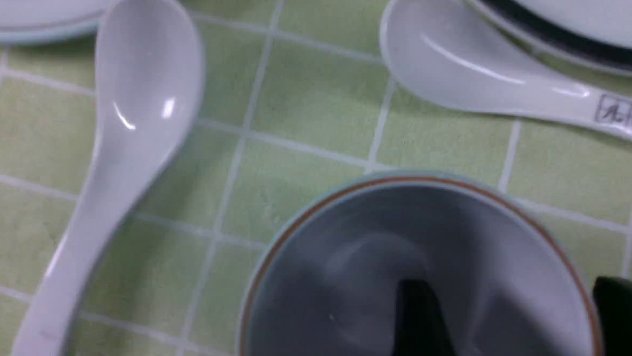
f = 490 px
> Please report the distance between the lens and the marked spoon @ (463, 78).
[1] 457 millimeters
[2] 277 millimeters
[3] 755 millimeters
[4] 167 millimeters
[4] 167 millimeters
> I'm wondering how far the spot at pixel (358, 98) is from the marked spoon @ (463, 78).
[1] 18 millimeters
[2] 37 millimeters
[2] 37 millimeters
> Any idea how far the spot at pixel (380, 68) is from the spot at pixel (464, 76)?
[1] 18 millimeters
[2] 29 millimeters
[2] 29 millimeters
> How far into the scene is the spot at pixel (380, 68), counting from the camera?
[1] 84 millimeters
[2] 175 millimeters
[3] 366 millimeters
[2] 175 millimeters
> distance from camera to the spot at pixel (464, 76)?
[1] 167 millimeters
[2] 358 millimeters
[1] 167 millimeters
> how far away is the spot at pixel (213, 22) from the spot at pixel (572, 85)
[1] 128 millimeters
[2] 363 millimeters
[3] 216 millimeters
[1] 128 millimeters
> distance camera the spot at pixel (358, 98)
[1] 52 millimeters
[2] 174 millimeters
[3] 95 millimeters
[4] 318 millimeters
[2] 174 millimeters
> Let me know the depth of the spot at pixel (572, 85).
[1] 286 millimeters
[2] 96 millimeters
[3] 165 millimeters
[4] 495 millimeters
[3] 165 millimeters
